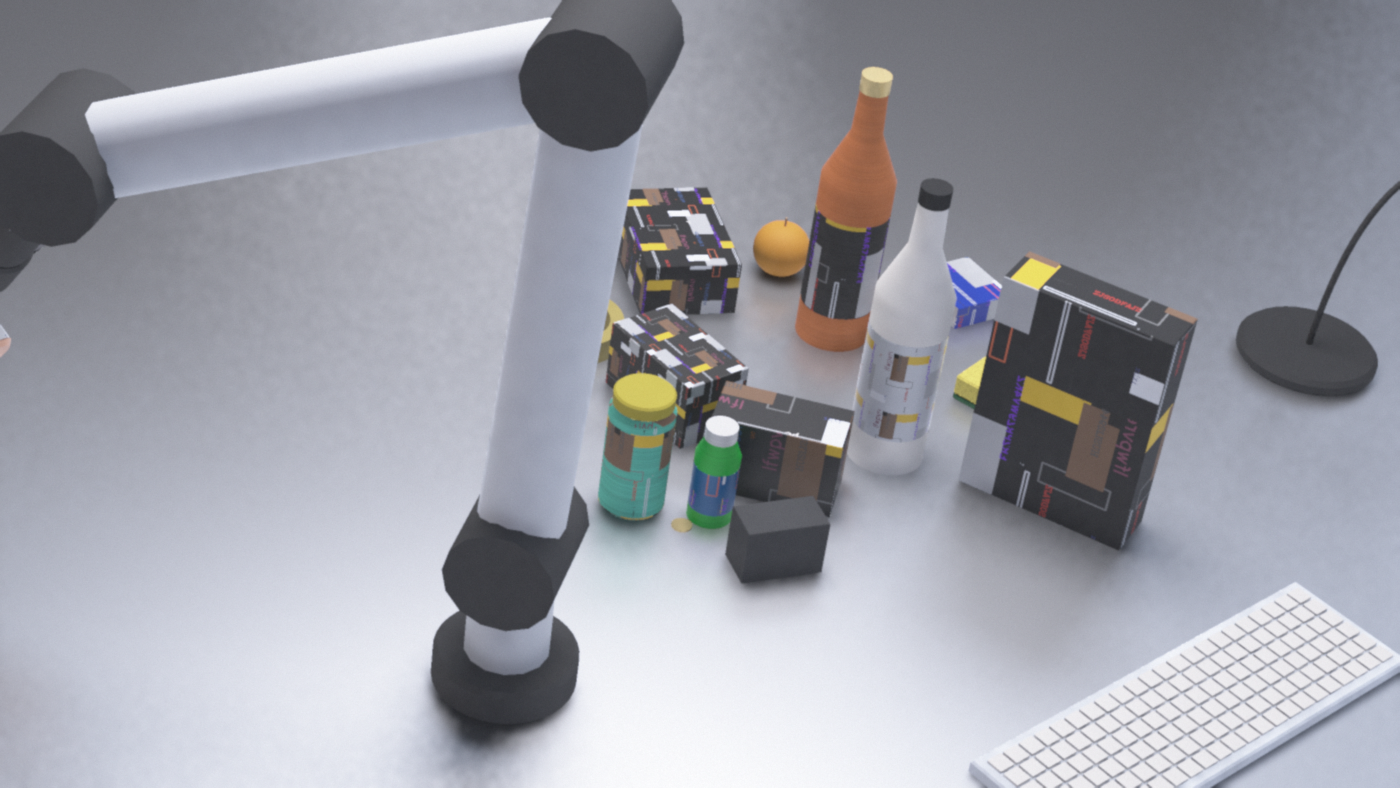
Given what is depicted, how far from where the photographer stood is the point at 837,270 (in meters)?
2.60

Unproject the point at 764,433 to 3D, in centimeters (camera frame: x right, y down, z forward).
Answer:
(5.9, 3.6, 239.1)

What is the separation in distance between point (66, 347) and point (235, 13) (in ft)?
2.34

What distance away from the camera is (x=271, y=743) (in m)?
2.10

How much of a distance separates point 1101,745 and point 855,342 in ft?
2.00

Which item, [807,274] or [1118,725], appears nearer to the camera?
[1118,725]

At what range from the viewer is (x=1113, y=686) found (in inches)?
88.90

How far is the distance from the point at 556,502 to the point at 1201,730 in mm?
603

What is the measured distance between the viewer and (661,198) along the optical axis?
8.989ft

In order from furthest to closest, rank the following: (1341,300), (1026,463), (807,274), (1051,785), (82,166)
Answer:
(1341,300)
(807,274)
(1026,463)
(1051,785)
(82,166)

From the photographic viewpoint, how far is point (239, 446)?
240.9 centimetres

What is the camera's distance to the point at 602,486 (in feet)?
7.81

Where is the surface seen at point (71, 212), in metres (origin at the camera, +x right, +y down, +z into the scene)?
(-0.454, -0.131, 1.875)

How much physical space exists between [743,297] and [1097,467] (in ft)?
1.57

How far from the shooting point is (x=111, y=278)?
260.6cm

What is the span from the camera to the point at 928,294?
238.2 centimetres

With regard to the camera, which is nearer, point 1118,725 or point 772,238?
point 1118,725
